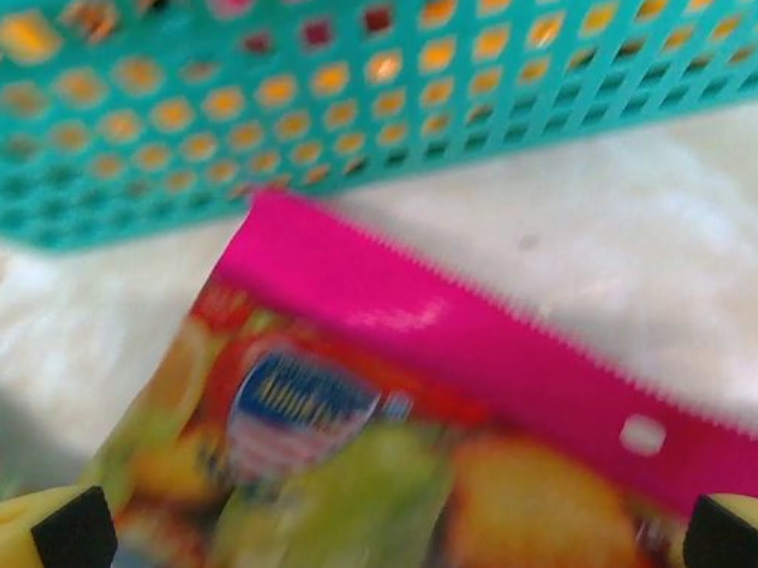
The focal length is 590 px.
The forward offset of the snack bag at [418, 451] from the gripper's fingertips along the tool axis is 1.9 cm.
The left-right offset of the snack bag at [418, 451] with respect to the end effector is 0.4 cm to the right.
